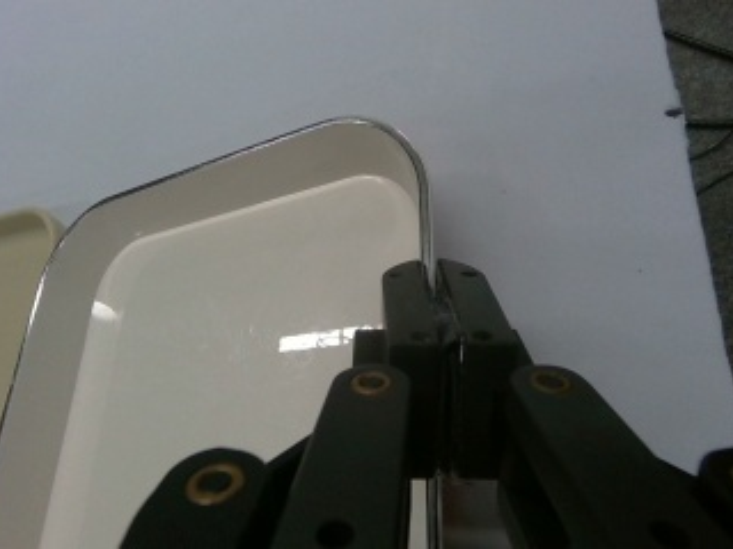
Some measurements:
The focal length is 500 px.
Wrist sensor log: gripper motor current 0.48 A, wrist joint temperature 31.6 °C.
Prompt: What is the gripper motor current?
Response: 0.48 A

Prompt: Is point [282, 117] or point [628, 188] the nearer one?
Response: Point [628, 188].

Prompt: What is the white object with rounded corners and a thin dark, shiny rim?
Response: It is a shallow tray.

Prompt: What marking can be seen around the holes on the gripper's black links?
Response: Brass-coloured rings

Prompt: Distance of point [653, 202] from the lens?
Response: Approx. 11.8 cm.

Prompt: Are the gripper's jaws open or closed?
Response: The gripper is closed, with its jaws pinched together on a thin rim.

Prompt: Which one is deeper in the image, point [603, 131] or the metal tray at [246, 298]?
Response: The metal tray at [246, 298].

